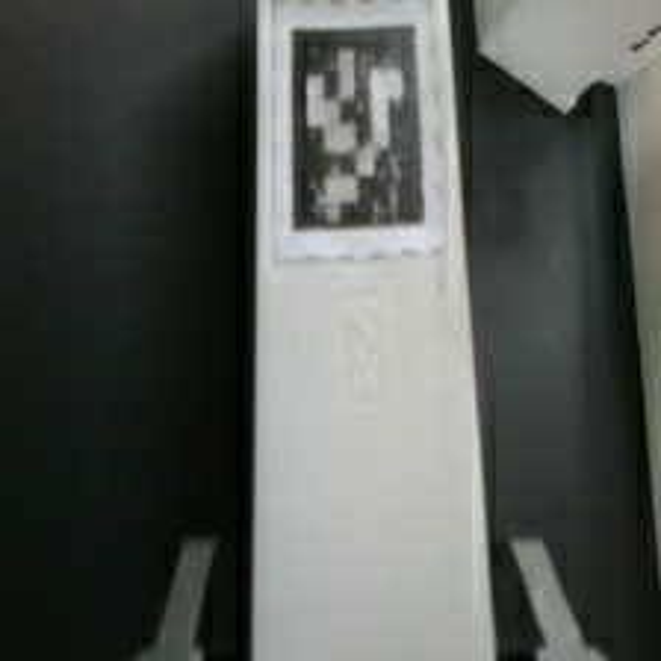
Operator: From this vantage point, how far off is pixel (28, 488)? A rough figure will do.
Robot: ~9 cm
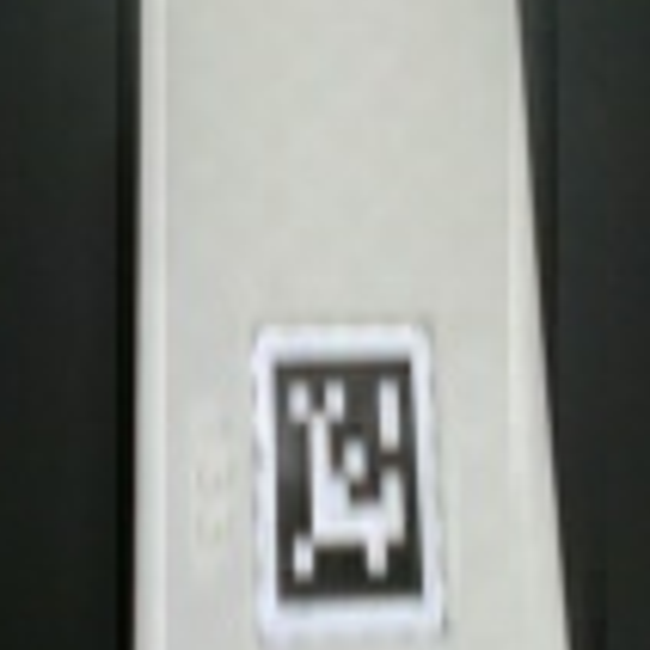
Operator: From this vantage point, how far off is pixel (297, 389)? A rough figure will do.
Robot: ~13 cm
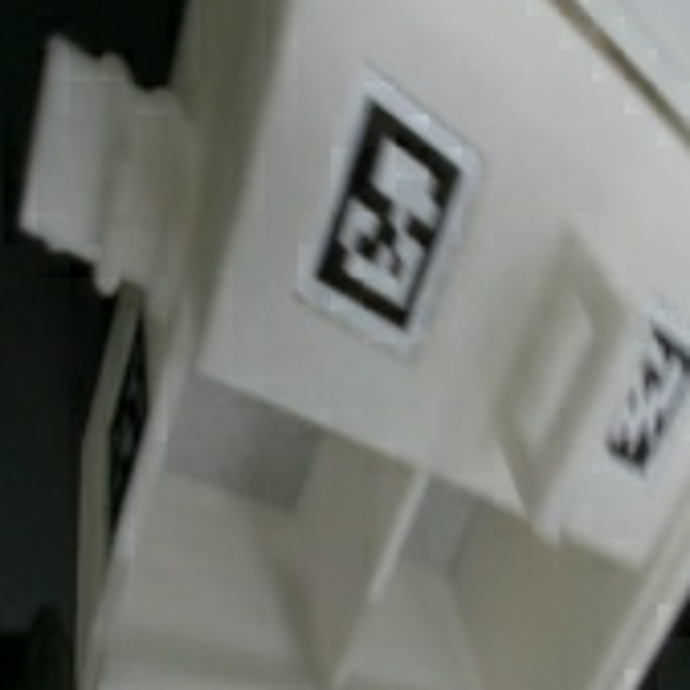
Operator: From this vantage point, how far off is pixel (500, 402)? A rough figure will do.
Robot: ~13 cm
